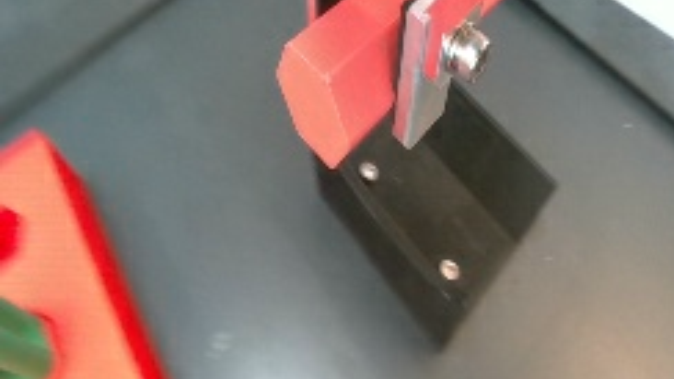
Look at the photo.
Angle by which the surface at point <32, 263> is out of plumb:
90 degrees
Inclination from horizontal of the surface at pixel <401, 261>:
89 degrees
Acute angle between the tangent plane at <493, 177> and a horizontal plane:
51 degrees
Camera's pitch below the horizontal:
63 degrees
